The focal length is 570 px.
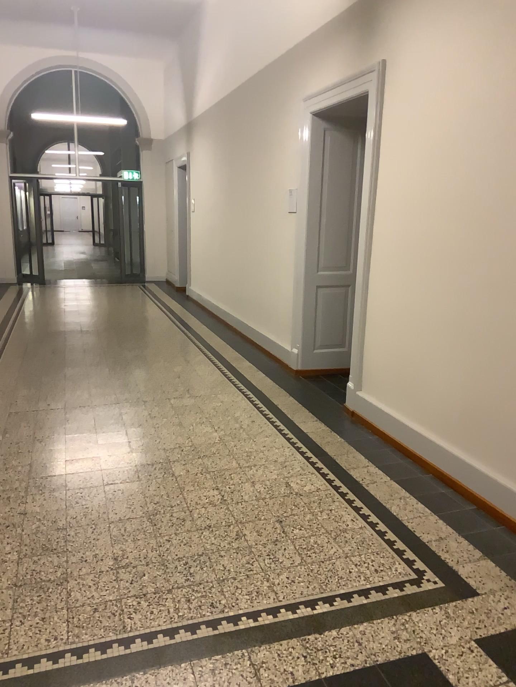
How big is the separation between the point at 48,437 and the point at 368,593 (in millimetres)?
2438

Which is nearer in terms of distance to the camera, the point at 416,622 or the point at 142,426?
the point at 416,622

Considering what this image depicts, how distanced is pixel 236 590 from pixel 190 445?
4.91 feet

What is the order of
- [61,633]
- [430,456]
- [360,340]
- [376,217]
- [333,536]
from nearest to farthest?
[61,633]
[333,536]
[430,456]
[376,217]
[360,340]

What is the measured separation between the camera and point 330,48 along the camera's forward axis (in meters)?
4.52

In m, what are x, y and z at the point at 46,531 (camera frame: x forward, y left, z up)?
(2.73, 1.01, -0.94)

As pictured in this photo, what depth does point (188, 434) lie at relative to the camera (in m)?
3.92

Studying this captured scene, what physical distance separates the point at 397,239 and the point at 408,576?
216 cm

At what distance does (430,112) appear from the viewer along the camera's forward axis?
3340 mm

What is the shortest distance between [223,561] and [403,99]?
2.91m

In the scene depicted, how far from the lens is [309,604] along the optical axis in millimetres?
2250

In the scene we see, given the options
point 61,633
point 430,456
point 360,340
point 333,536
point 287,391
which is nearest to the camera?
point 61,633

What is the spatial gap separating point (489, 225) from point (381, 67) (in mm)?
1560

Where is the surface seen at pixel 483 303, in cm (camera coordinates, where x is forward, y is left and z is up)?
(299, -119, 17)

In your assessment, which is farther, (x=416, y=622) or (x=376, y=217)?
(x=376, y=217)

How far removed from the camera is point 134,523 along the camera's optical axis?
2.81 m

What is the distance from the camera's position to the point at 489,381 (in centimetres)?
299

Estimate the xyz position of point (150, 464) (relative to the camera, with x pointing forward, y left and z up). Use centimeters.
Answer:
(345, 64, -78)

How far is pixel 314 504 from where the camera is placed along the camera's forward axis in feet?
9.96

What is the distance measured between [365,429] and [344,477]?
84cm

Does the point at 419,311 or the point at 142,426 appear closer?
the point at 419,311

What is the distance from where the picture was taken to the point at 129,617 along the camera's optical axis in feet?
7.09

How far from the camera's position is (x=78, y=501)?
300cm
